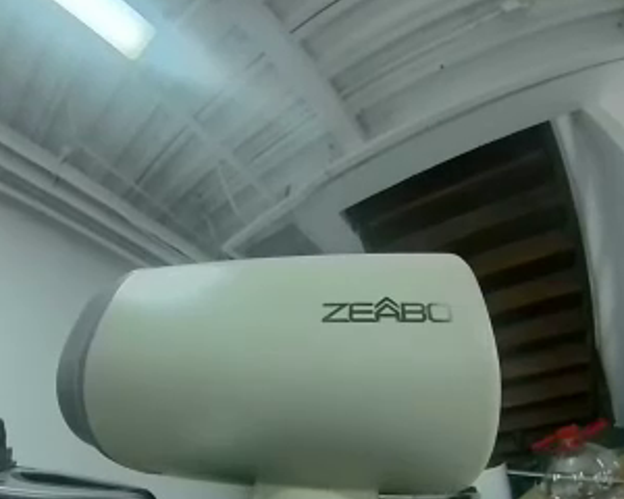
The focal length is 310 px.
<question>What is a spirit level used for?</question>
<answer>Checking whether a surface is level or upright</answer>
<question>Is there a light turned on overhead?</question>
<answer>Yes, at the upper left</answer>
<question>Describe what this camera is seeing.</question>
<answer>A pale, rounded cylindrical device with the word ZEABO on its side fills much of the view, and it looks like the head of a hair dryer. Behind it are a white ceiling with exposed beams, a bright light and a dark opening with brown wooden slats or steps. Something clear with a red top is at the lower right.</answer>
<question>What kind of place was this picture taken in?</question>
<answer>Indoors, under a white beamed ceiling</answer>
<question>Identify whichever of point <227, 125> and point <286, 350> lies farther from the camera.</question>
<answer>point <227, 125></answer>
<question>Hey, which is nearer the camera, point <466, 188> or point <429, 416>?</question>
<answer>point <429, 416></answer>
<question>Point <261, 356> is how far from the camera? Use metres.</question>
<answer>roughly 0.073 m</answer>
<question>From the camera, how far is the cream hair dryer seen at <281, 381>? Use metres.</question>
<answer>roughly 0.069 m</answer>
